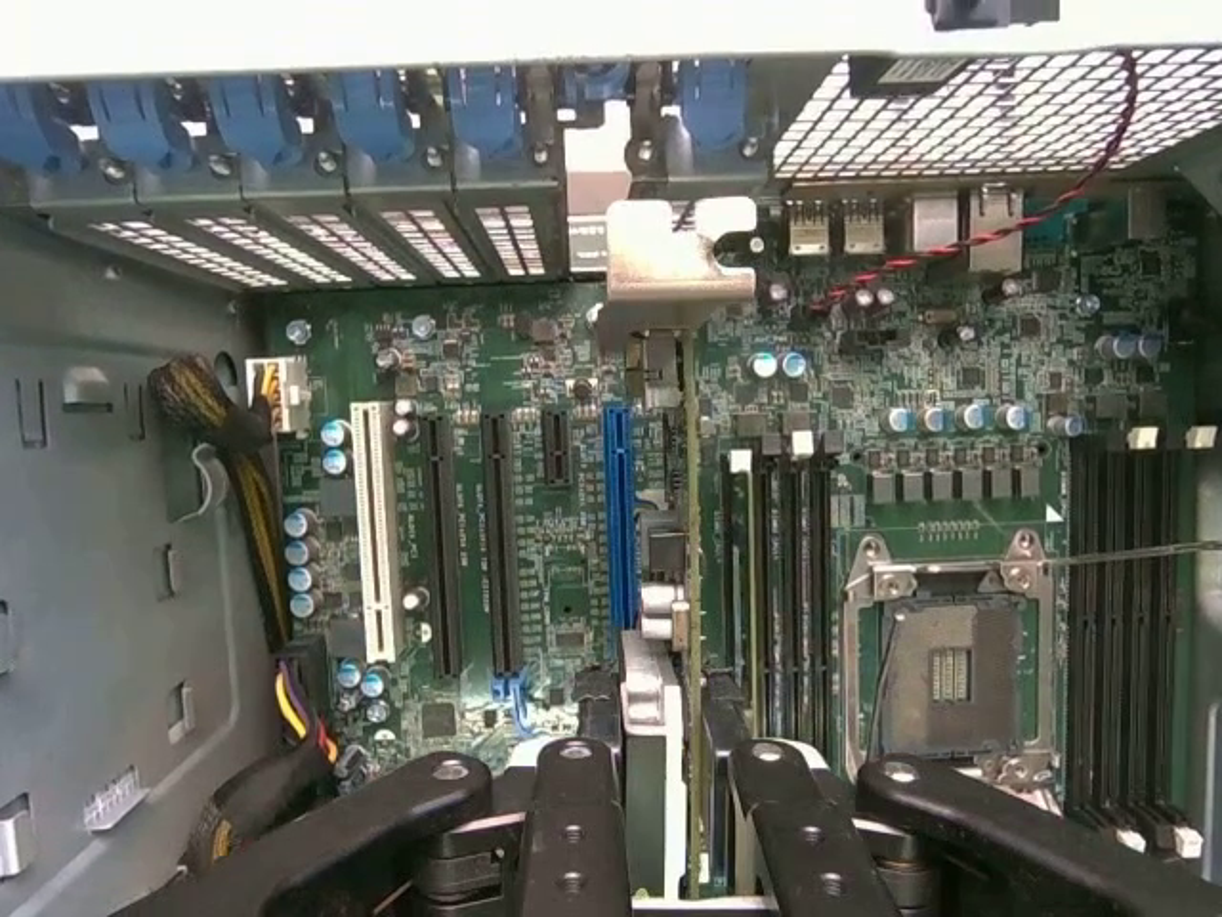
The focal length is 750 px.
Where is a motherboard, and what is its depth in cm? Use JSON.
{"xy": [489, 486], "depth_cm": 25.4}
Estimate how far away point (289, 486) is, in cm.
25.5
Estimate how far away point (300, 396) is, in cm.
23.7
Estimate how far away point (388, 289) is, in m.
0.251
